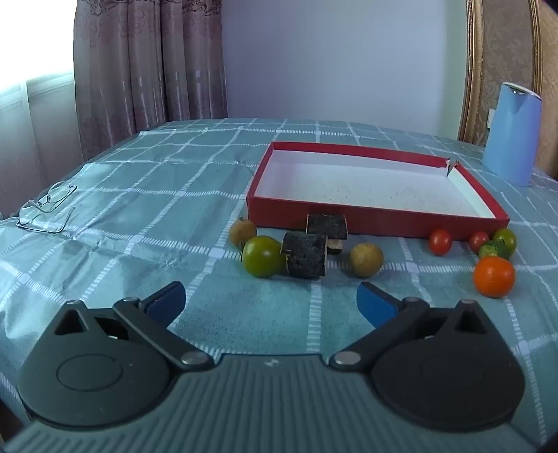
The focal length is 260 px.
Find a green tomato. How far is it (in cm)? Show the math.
Location: (264, 260)
Endpoints: (254, 236), (270, 276)
Size in the image = √((270 − 254)² + (276 − 236)²) = 43 px
True size ≈ 3.2 cm
Distance = focal length × true size ÷ size in the image = 260 × 3.2 ÷ 43 = 19.3 cm
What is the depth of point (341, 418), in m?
0.040
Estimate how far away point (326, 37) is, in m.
0.942
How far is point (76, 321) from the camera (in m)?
0.070
